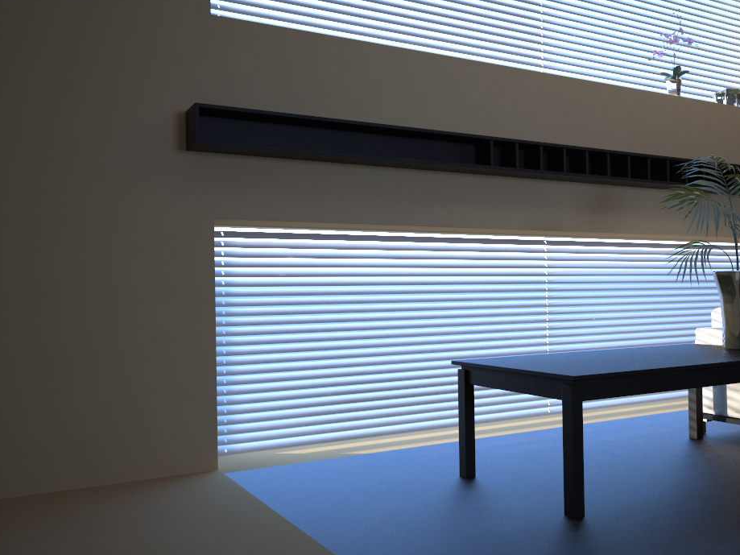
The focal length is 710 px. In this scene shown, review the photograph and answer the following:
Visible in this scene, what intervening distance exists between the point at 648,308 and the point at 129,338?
4356 mm

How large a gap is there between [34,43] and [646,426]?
14.6ft

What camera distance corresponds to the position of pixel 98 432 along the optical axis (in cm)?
367

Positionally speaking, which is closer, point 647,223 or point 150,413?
point 150,413

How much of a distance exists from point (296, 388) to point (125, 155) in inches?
69.3

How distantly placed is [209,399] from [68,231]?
116 centimetres

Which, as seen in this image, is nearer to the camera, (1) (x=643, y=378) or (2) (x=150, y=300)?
(1) (x=643, y=378)

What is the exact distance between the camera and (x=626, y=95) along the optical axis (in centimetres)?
555

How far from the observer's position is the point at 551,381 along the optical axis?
3.13 m

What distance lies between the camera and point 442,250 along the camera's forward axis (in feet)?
16.8

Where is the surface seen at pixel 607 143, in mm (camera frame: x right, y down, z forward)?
(1809, -1018, 5442)

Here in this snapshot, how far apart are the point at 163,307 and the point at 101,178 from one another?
29.2 inches

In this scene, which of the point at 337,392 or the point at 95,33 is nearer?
the point at 95,33

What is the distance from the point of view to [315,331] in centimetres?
463

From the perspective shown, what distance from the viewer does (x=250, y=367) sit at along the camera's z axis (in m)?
4.44

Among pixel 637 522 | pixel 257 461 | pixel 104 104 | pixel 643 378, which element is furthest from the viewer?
pixel 257 461

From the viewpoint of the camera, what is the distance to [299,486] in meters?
3.58

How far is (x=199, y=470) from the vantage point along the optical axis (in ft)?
12.8

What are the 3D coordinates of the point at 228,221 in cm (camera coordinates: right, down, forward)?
(-82, -32, 413)

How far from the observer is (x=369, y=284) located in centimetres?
482

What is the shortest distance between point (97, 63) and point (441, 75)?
2151mm

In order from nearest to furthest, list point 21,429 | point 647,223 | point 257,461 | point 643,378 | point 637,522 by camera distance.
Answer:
point 637,522 → point 643,378 → point 21,429 → point 257,461 → point 647,223

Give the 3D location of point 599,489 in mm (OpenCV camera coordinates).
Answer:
(1106, 1021, 3413)
